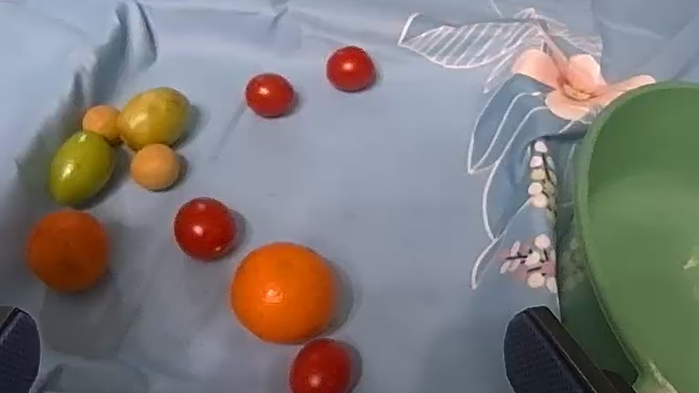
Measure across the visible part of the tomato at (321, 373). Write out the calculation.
Physical size ≈ 2.9 cm
Endpoints: (288, 373), (359, 373)
Apparent size = 359 - 288 = 71 px
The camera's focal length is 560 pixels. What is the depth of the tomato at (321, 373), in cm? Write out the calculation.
Depth = focal length × physical size / apparent size = 560 × 2.9 / 71 = 22.9 cm
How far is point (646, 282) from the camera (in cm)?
23.9
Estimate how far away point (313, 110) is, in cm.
34.8
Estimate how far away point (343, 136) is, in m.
0.332
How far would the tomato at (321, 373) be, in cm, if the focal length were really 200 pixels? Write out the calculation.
Depth = focal length × physical size / apparent size = 200 × 2.9 / 71 = 8.2 cm
